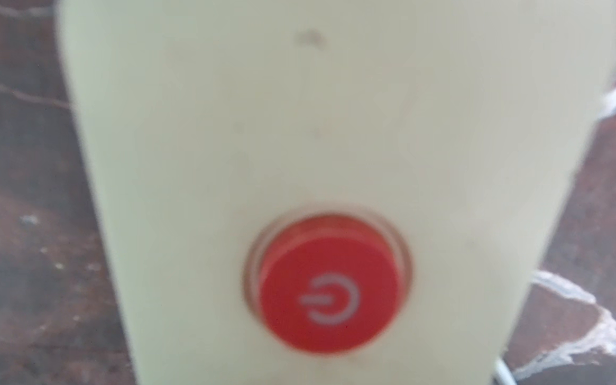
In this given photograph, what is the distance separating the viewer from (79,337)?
2.91 inches

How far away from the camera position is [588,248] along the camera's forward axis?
0.257 feet

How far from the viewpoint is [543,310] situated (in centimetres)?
8.4

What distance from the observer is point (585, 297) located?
0.272ft

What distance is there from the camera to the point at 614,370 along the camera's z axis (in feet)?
0.30

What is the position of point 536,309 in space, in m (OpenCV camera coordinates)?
(0.054, 0.026, 0.083)

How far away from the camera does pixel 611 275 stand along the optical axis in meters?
0.08

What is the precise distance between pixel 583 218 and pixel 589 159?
12mm

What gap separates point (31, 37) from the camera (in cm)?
5.5

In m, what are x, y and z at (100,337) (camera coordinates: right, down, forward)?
(-0.046, 0.030, 0.074)

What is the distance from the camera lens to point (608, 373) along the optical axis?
0.306 ft
